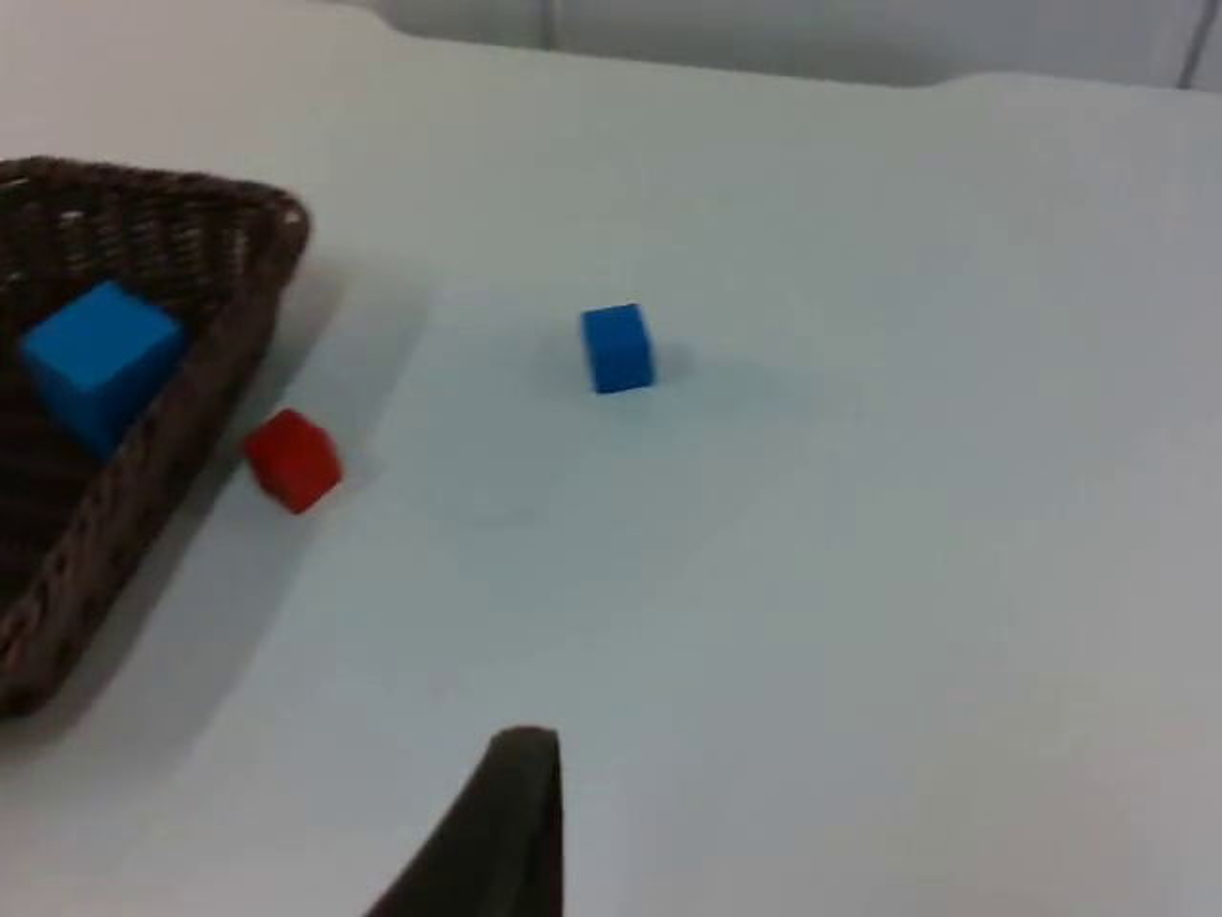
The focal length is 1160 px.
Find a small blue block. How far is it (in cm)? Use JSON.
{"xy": [615, 348], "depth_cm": 53.2}
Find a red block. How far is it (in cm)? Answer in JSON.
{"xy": [293, 461], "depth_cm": 49.7}
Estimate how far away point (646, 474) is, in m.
0.52
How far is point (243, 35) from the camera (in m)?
0.80
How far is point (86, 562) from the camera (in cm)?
42.9
